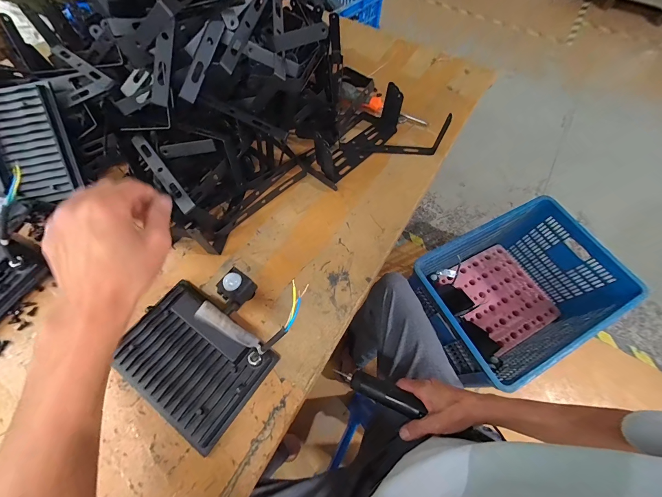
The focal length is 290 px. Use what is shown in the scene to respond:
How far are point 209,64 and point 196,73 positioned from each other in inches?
1.02

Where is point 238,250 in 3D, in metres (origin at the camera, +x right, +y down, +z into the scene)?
(-0.142, 0.003, 0.442)

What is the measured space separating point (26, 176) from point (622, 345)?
5.856 feet

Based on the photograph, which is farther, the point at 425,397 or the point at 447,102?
the point at 447,102

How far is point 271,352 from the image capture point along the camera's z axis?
0.369 meters

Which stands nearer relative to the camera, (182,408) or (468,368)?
(182,408)

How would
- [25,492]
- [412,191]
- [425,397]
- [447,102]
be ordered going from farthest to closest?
[447,102] → [412,191] → [425,397] → [25,492]

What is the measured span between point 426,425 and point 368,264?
25.1 cm

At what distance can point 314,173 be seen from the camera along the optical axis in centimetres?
50.3

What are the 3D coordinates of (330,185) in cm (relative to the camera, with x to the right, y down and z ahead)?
(-0.1, -10.8, 49.3)

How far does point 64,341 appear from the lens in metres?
0.206

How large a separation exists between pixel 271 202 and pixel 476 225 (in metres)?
1.221

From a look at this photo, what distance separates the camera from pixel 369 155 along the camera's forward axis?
53.5 cm

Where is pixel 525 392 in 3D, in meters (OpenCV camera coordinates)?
(0.723, 0.533, 1.068)

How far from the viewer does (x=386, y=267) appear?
1314mm

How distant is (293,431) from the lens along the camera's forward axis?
1.007 metres

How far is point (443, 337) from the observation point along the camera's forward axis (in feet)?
3.063

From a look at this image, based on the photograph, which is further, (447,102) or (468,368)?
(468,368)

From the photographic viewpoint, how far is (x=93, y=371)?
0.208 m

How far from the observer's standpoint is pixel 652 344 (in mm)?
1105

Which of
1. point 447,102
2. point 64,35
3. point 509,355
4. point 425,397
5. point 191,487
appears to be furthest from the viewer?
point 509,355

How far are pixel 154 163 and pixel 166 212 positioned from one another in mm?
176

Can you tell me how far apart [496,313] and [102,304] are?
1273mm
